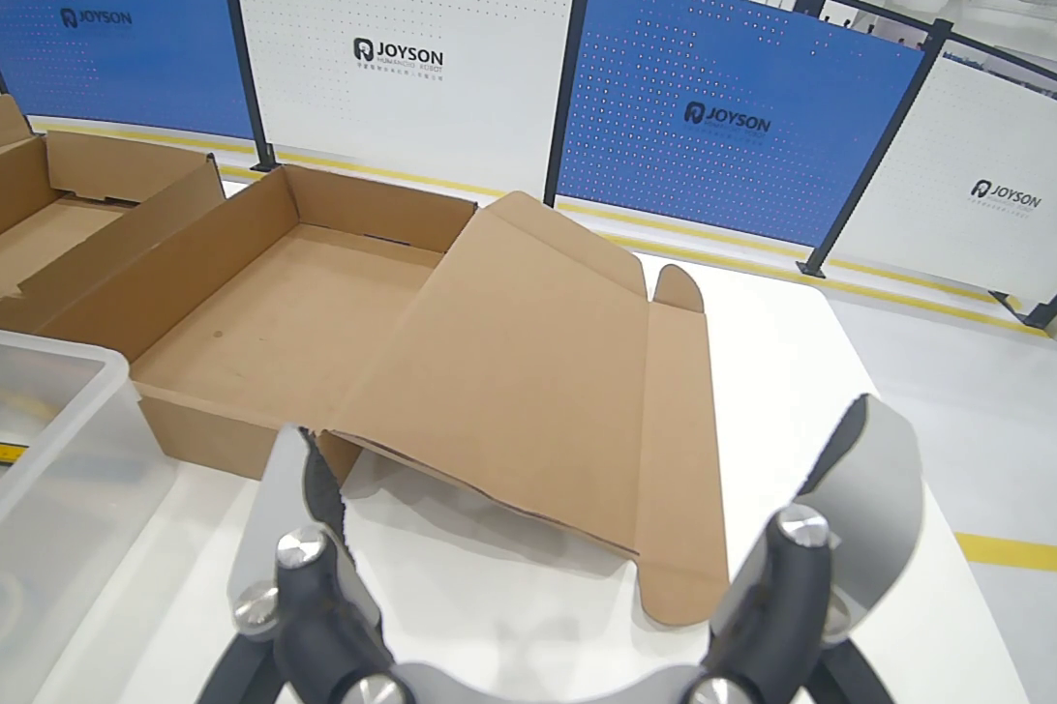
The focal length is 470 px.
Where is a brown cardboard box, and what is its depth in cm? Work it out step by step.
Pixel: (499, 348)
Edge pixels: (141, 254), (716, 450)
Size in pixels = sqrt((716 - 141)^2 + (450 - 254)^2) = 607 px
Physical size: about 48.0 cm
Depth = focal length * physical size / size in pixels = 470 * 48.0 / 607 = 37.2 cm
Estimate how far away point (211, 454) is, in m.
0.287
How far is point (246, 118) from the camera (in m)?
2.234
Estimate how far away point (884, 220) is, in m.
2.289
